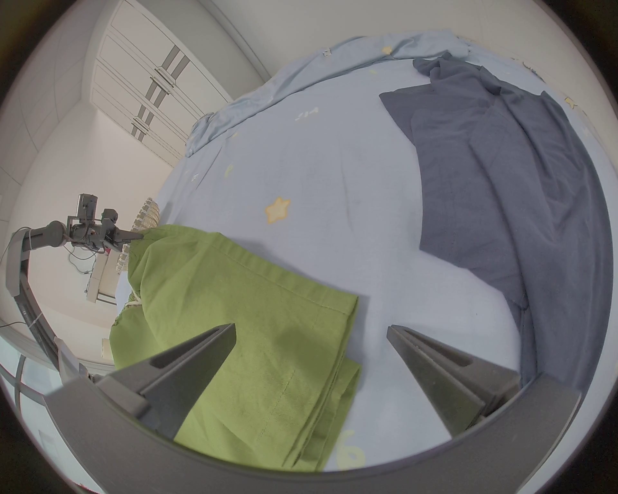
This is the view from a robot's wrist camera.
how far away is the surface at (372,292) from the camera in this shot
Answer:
Somewhere near 10.7 centimetres.
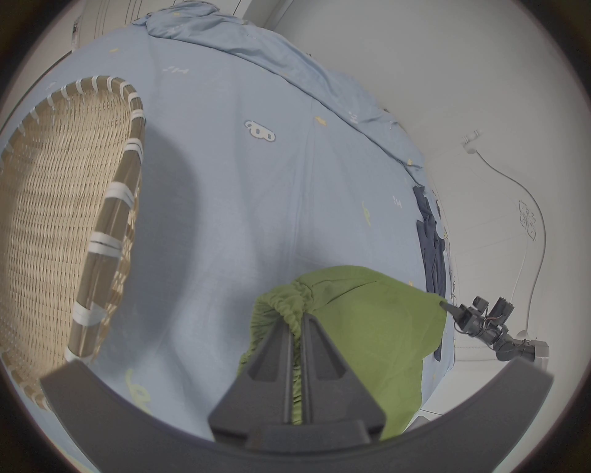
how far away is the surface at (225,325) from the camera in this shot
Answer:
Somewhere near 12.5 centimetres.
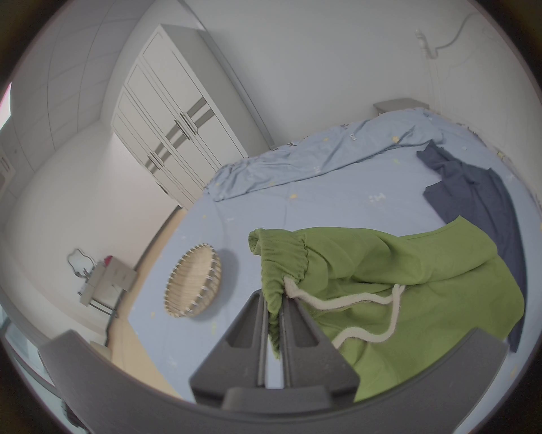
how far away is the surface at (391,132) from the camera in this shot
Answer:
Somewhere near 45.5 centimetres.
